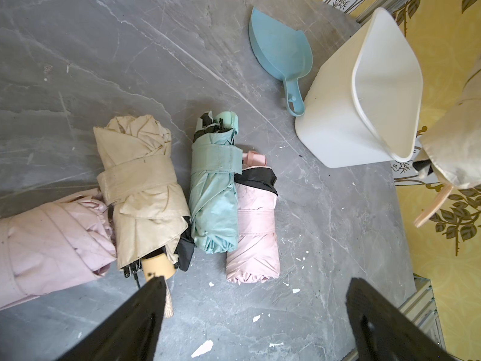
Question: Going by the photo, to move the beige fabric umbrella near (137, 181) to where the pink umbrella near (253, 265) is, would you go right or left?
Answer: right

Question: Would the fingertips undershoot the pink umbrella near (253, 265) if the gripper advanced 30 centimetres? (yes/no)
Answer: No

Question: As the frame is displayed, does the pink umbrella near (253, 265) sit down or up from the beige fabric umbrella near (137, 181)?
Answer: down

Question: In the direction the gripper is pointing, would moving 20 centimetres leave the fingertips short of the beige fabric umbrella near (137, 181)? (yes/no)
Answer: No

